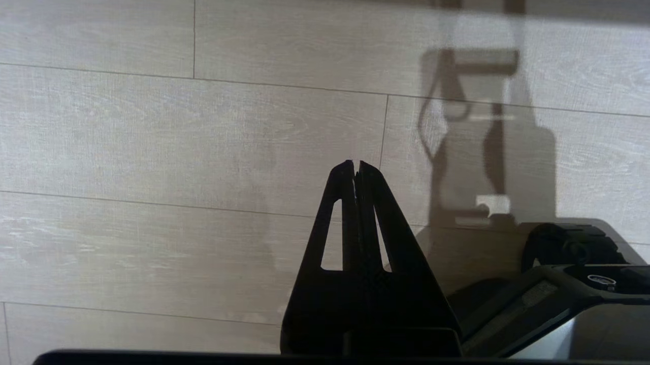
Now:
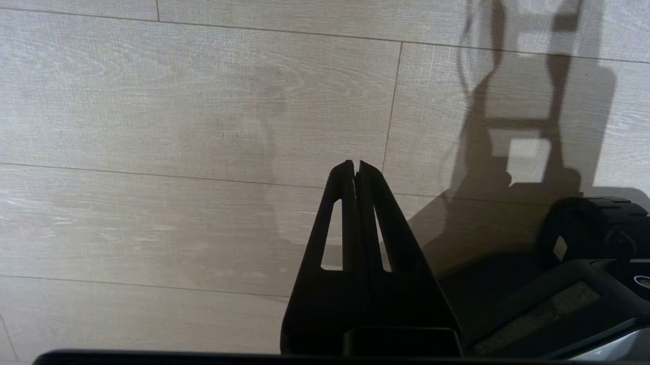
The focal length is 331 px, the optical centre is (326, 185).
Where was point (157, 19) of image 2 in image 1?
[192, 77]
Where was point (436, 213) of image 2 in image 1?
[425, 241]
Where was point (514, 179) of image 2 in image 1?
[491, 210]
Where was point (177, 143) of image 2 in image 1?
[198, 177]
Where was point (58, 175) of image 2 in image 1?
[90, 205]
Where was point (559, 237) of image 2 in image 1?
[535, 259]
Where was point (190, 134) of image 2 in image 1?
[210, 169]
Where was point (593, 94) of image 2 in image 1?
[548, 136]
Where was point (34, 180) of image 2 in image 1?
[68, 209]
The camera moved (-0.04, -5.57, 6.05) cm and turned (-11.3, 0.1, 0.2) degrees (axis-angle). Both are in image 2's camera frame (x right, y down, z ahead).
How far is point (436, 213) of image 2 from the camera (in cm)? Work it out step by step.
Same point in image 1: (425, 241)
Lens distortion: small
With the camera's turn undone = (425, 241) rotated by (11.3, -0.1, -0.2) degrees = (423, 175)
Shift in y = 175 - 213 = -38 px
Pixels from centre = 175 - 185 = -10 px
Depth = (focal length × move down - pixels from centre × move ahead) / shift = (331 × (-5.57) - (-10) × 6.05) / (-38) = (-1843.67 - (-60.5)) / (-38) = -1783.17 / (-38) = 46.9 cm
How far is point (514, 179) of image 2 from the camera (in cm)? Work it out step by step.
Same point in image 1: (491, 210)
Lens distortion: small
With the camera's turn undone = (491, 210) rotated by (11.3, -0.1, -0.2) degrees = (491, 144)
Shift in y = 144 - 179 = -35 px
Pixels from centre = 144 - 185 = -41 px
Depth = (focal length × move down - pixels from centre × move ahead) / shift = (331 × (-5.57) - (-41) × 6.05) / (-35) = (-1843.67 - (-248.05)) / (-35) = -1595.62 / (-35) = 45.6 cm
